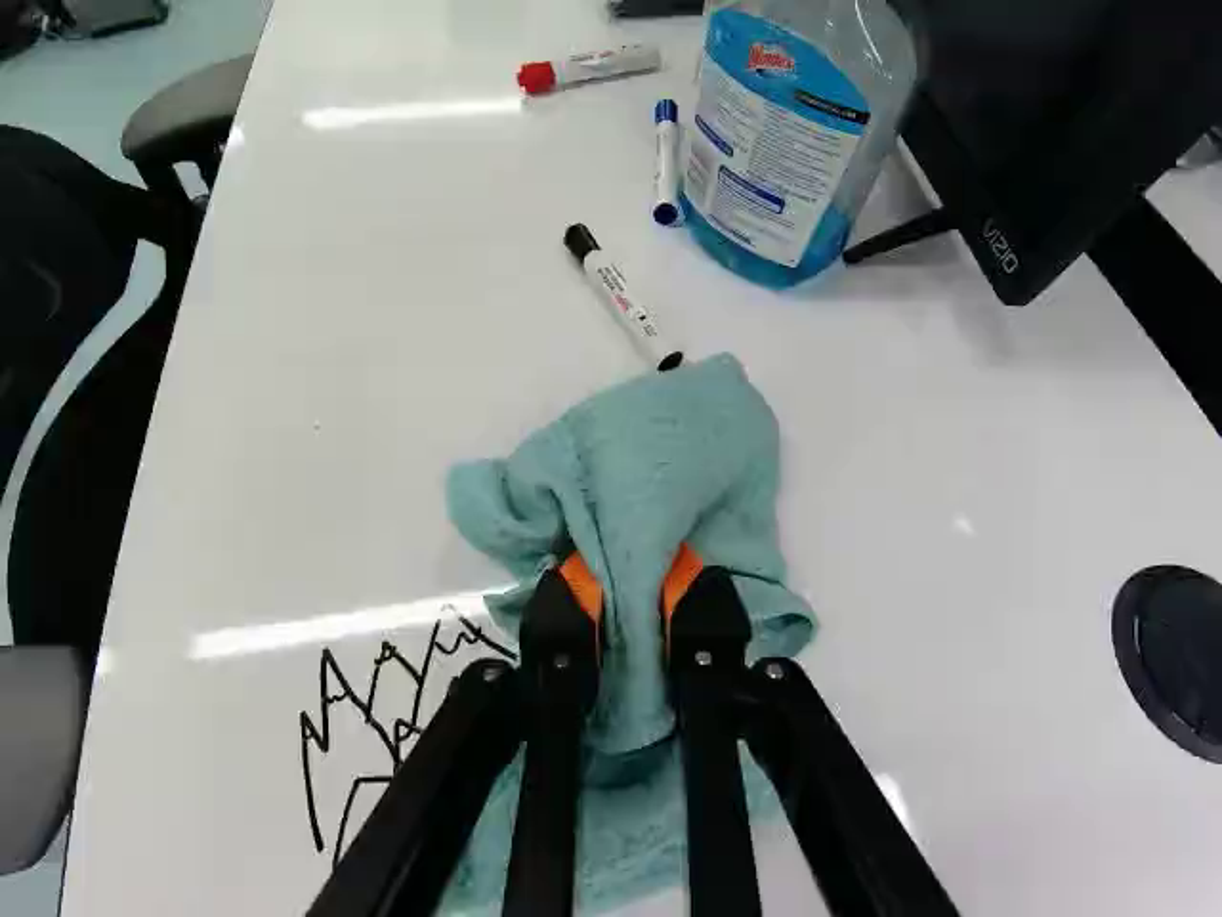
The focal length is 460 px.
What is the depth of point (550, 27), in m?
0.41
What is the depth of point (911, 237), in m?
0.28
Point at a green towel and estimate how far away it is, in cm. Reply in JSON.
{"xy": [659, 463], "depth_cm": 14.4}
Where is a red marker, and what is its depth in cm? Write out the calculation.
Position in the image: (634, 58)
Endpoints: (518, 81), (660, 53)
Size in pixels = √((660 − 518)² + (81 − 53)²) = 145 px
True size ≈ 12.3 cm
Depth = focal length × true size / size in pixels = 460 × 12.3 / 145 = 39.0 cm
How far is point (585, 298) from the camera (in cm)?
28.5
